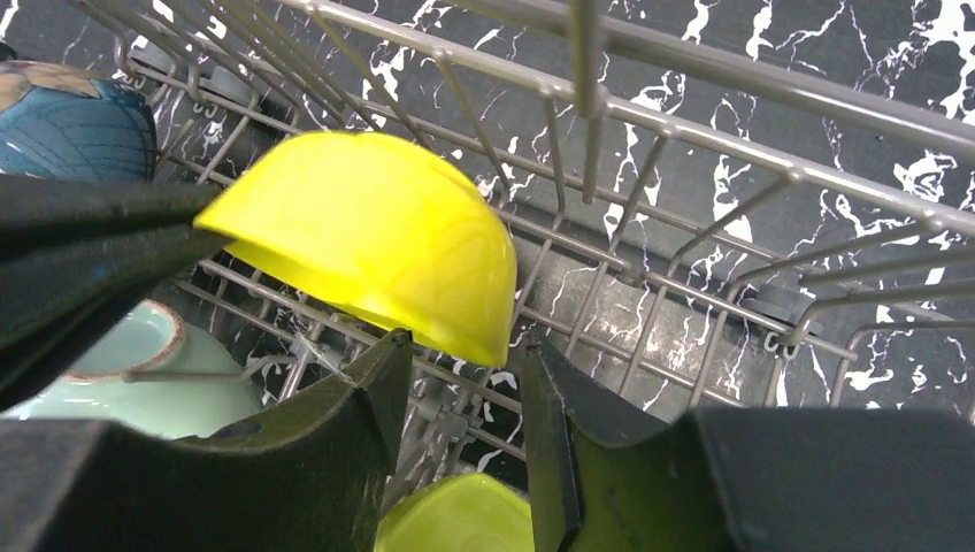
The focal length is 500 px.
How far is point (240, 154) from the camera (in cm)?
31.4
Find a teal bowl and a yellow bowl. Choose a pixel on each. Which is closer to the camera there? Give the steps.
Teal bowl: pixel (170, 408), depth: about 19.8 cm
Yellow bowl: pixel (353, 215), depth: about 13.0 cm
Comparison: 13.0 < 19.8
Answer: yellow bowl
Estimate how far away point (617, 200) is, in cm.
25.8
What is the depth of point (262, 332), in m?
0.303
